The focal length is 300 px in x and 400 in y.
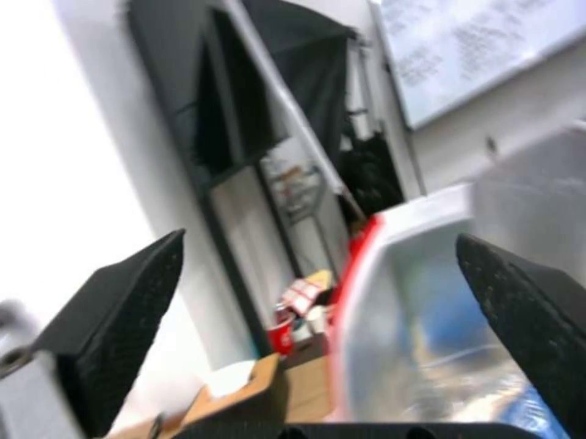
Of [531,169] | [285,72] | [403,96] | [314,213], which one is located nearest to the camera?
[531,169]

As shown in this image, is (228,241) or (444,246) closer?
(444,246)

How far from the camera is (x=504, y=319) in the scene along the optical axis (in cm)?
8.8

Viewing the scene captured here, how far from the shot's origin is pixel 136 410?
891 millimetres

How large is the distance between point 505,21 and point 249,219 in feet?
6.630

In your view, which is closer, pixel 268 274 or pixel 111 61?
pixel 111 61

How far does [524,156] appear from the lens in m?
0.310

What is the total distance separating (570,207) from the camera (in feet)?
0.973

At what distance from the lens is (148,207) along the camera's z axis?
2.512 feet

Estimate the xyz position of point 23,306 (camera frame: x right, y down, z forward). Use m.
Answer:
(-0.820, 0.192, 0.882)

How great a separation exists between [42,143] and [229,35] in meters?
0.593

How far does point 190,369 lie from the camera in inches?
30.64

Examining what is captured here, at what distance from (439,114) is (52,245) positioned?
2.339 m

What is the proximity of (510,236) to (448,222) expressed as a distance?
0.240ft

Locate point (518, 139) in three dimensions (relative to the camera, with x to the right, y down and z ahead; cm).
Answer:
(177.0, -48.6, 230.9)

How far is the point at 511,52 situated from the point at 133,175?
7.842 ft

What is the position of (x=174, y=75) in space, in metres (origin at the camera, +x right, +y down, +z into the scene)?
(-0.294, -0.269, 0.718)

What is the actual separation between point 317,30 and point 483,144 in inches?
74.14

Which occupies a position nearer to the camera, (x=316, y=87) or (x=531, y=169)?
(x=531, y=169)

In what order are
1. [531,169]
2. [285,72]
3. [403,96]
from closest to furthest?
[531,169]
[285,72]
[403,96]

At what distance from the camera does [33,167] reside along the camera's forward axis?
762 millimetres

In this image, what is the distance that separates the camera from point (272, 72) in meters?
1.039

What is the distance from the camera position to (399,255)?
0.327m
